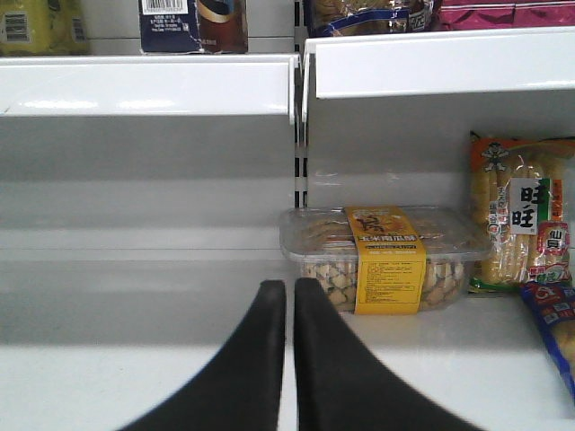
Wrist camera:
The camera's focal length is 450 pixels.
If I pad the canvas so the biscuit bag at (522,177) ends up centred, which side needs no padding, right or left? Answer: left
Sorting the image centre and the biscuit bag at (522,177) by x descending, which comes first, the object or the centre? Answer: the object
